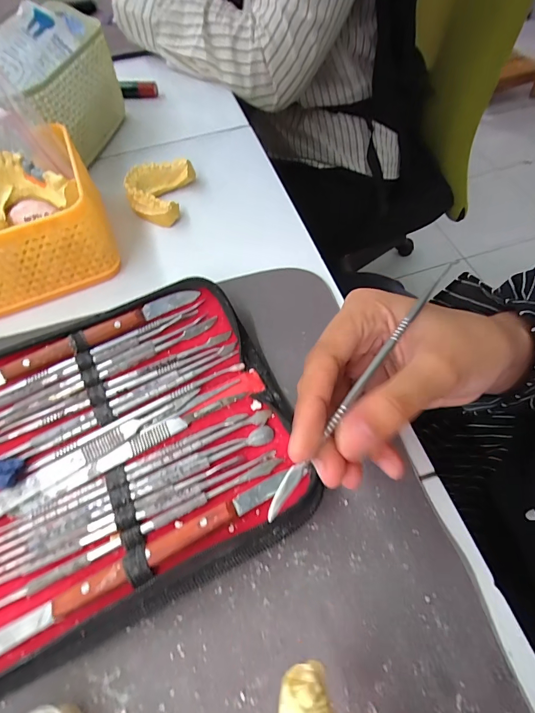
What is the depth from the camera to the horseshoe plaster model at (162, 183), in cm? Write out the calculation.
Edges: (123, 179), (195, 179)
Physical size parallel to the image plane: about 6.3 cm
Size in the image = 195 - 123 = 72 px
Focal length: about 380 px
Depth = focal length * physical size / size in the image = 380 * 6.3 / 72 = 33.2 cm
